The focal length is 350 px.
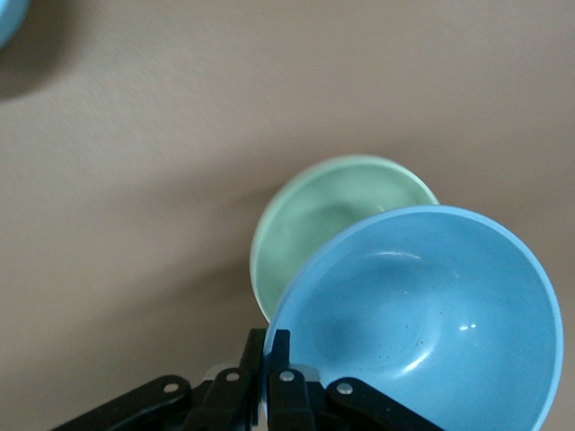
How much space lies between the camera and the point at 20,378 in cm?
24.4

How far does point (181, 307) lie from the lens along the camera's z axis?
260 mm

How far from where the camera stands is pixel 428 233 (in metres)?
0.149

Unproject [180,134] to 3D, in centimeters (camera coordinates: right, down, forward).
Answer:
(-7.4, -5.8, 23.5)

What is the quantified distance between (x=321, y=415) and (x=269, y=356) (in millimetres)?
35

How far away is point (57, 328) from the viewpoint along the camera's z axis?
243mm

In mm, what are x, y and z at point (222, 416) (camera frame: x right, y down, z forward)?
(-18, 52, 91)

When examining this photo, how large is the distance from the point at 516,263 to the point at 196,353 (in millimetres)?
227

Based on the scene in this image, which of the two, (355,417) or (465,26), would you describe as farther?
(465,26)

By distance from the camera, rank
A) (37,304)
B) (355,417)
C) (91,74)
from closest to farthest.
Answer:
1. (355,417)
2. (91,74)
3. (37,304)

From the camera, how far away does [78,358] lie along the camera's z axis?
250 mm

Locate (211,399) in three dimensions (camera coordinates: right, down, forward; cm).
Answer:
(-2.3, 5.3, 10.1)

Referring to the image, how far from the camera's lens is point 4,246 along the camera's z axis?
0.736 feet

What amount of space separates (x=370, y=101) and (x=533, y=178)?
6.77 inches

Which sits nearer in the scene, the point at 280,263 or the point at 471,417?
the point at 471,417

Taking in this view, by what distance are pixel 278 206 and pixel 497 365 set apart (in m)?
0.146

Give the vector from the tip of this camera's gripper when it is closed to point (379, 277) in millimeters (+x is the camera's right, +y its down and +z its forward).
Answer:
(53, -35, 3)

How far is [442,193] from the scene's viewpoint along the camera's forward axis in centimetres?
29.0

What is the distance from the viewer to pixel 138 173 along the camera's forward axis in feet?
0.767

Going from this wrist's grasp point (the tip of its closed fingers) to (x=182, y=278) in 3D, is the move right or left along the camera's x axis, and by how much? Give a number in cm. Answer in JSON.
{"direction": "left", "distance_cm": 6.9}

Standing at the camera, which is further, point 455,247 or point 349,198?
point 349,198

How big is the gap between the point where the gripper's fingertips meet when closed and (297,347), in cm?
1.4

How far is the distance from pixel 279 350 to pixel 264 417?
84 mm

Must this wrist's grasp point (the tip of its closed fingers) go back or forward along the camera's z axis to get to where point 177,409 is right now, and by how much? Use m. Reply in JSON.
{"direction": "back", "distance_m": 0.058}

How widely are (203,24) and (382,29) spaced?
4.97 inches

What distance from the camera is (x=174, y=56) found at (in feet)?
0.734

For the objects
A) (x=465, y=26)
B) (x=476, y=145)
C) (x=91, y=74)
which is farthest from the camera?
(x=476, y=145)
